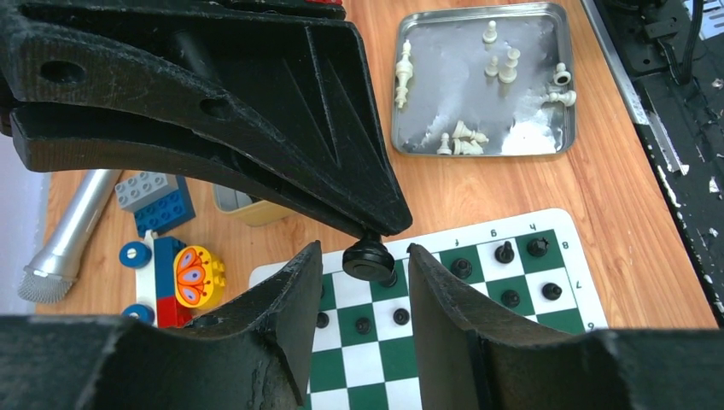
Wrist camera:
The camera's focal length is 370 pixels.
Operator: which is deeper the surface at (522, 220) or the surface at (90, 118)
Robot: The surface at (522, 220)
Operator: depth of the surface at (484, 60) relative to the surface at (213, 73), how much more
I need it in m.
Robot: 0.317m
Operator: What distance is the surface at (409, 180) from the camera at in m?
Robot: 0.397m
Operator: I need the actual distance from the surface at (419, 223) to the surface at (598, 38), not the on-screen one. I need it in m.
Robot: 0.283m
